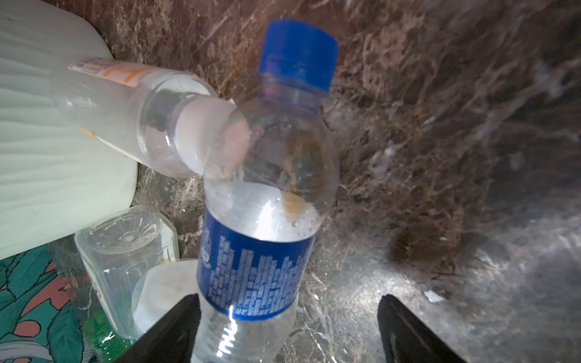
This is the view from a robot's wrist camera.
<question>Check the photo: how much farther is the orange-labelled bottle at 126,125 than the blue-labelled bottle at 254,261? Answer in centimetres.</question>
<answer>3 cm</answer>
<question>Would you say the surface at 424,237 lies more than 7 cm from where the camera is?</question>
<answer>Yes</answer>
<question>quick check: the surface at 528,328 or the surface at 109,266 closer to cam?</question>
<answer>The surface at 528,328</answer>
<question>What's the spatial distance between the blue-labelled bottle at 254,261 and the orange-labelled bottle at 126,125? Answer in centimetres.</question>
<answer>10 cm</answer>
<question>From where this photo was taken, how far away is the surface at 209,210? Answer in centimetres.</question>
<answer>8 cm</answer>
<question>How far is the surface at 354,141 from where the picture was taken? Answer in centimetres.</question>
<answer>10 cm</answer>
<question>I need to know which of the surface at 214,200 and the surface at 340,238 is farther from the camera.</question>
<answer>The surface at 340,238</answer>
